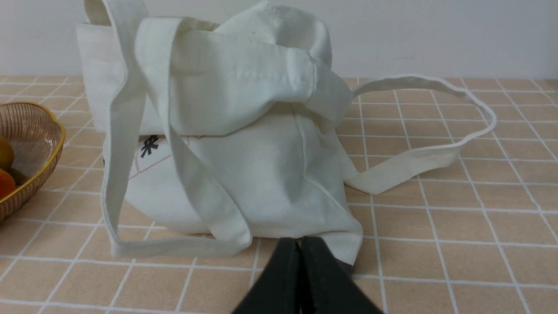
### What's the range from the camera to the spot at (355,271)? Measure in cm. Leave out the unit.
30.4

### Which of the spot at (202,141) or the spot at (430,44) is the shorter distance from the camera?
spot at (202,141)

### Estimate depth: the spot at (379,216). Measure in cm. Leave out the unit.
35.2

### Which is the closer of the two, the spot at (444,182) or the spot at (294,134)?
spot at (294,134)

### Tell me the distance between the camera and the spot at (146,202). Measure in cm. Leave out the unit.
29.8

